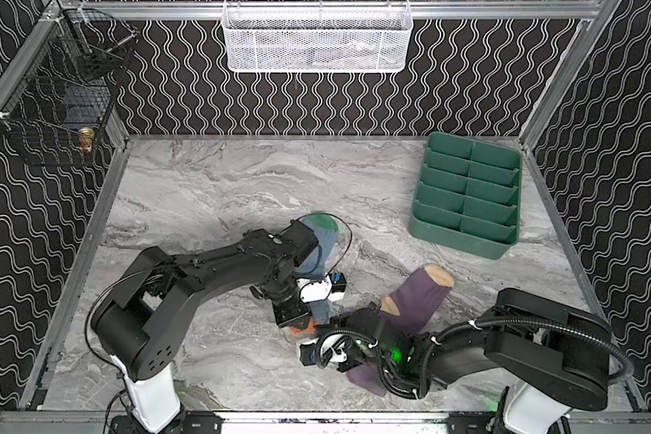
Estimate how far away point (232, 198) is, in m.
1.096
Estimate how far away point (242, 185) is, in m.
1.130
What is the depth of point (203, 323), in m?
0.892
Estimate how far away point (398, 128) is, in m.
1.251
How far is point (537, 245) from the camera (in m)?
1.015
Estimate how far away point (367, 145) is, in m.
1.221
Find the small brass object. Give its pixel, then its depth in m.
(87, 134), 0.829 m
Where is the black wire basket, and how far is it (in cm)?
(60, 101), 93.6 cm
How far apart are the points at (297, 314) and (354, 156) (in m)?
0.545
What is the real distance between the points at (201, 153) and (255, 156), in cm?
15.5
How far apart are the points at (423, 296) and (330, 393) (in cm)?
28.1
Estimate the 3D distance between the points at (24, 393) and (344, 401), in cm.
63.9
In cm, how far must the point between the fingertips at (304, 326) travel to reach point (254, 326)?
10.5
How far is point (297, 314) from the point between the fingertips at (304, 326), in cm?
10.7
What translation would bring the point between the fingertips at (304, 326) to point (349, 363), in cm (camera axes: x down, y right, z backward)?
4.6, 8.6, 7.2
